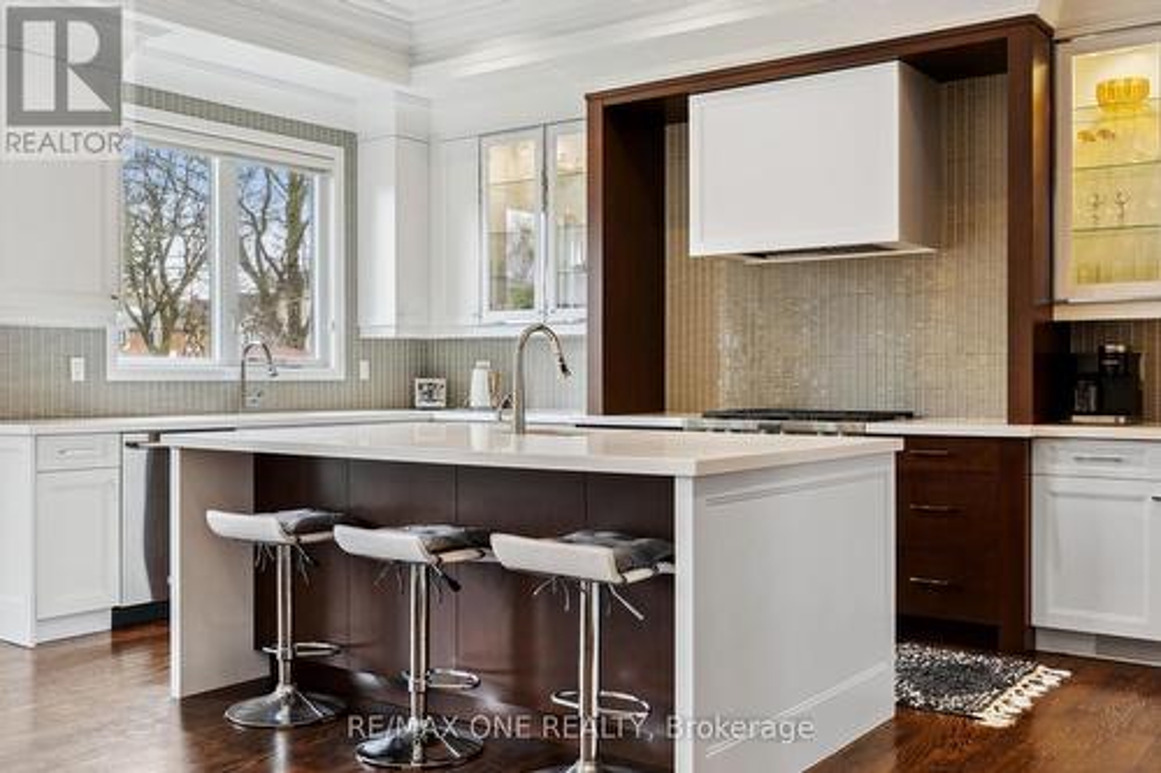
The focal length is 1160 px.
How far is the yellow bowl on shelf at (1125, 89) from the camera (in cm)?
462.1
